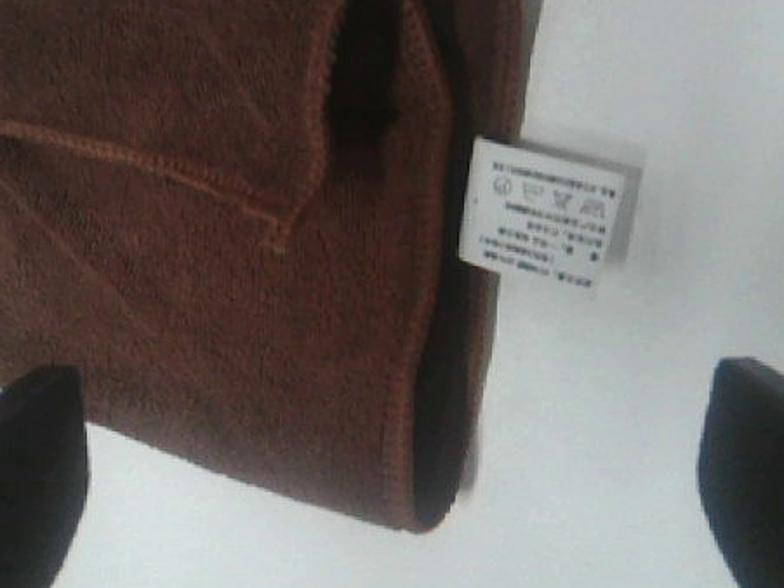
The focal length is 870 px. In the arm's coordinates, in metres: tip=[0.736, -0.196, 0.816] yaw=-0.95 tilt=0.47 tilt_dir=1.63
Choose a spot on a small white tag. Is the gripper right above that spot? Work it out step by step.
Small white tag: at (550, 220)
Where the gripper would land: (510, 316)
Offset right in the image: about 0.009 m
Offset up in the image: about 0.022 m
Image right, in the arm's axes = (cos(yaw), sin(yaw)) = (cos(-0.95), sin(-0.95)) = (0.582, -0.813)
Image up, in the arm's axes = (-sin(yaw), cos(yaw)) = (0.813, 0.582)
Move = offset right * image right + offset up * image up = 0.009 * (0.582, -0.813) + 0.022 * (0.813, 0.582) = (0.023, 0.005) m
New position = tip + move = (0.736, -0.196) + (0.023, 0.005) = (0.759, -0.191) m
Length of the move = sqrt(0.023^2 + 0.005^2) = 0.024 m
Lined up (within 0.02 m)? 0.024 >= 0.02, so no
